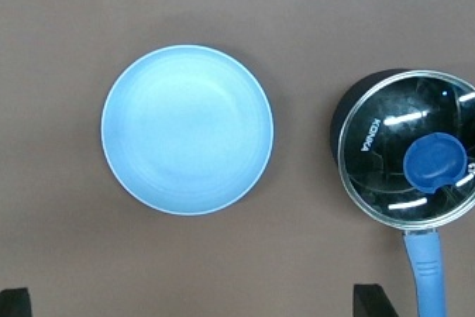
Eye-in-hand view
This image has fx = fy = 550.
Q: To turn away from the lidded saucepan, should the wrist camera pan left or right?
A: Left.
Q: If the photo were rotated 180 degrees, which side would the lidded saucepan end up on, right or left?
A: Left.
